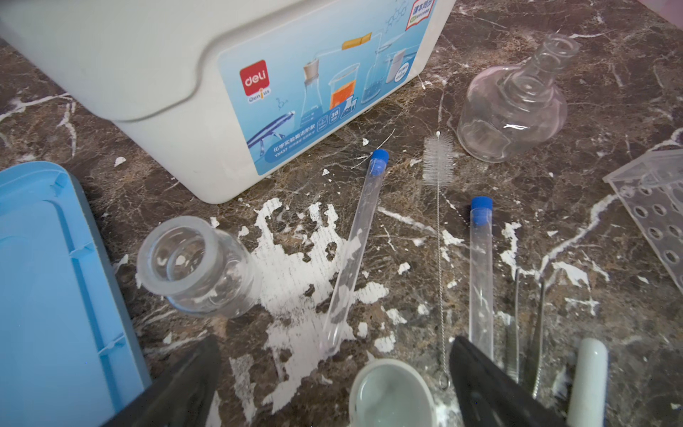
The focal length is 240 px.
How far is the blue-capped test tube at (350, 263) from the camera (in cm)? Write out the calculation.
True span ≈ 16.2 cm
Edge pixels: (327, 356), (380, 149)
Apparent span = √((380 − 327)² + (356 − 149)²) = 214 px
Distance = focal length × true span ÷ apparent span = 240 × 16.2 ÷ 214 = 18.2 cm
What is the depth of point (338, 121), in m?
0.220
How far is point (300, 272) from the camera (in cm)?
18.5
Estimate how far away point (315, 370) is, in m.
0.160
